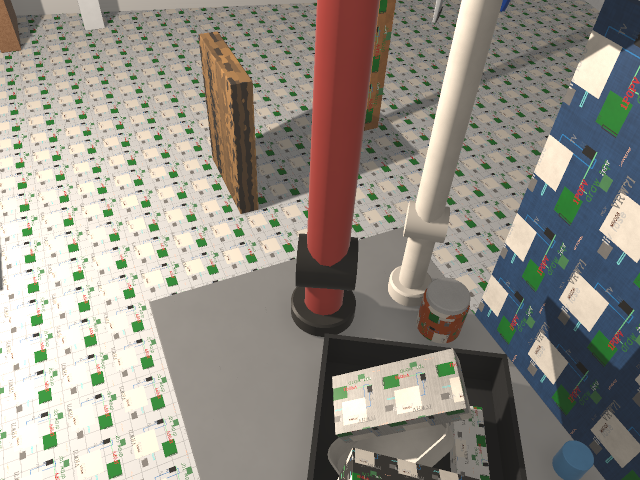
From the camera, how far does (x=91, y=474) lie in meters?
1.490

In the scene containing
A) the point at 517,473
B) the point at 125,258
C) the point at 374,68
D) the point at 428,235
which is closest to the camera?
the point at 517,473

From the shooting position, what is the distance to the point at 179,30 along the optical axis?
11.292 feet

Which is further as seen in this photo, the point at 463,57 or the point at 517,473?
the point at 517,473

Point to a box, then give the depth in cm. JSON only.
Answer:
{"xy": [400, 397], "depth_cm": 76.7}

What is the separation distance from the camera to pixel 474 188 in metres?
2.453

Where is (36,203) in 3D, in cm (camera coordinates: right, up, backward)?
(-118.0, 15.2, -224.8)

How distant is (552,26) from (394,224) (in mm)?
2441

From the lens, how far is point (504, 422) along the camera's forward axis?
0.835 meters

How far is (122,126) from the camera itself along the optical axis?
2.667 metres

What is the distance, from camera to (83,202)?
226.5cm

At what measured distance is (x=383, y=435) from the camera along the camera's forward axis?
0.784 m

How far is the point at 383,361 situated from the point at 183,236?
1410mm

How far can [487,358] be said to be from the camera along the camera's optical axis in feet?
2.899

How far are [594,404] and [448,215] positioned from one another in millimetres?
748

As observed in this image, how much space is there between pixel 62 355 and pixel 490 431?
1.417 meters

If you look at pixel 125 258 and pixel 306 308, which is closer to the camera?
pixel 306 308

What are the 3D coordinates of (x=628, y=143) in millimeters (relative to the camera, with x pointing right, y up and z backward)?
(592, 185, -1037)
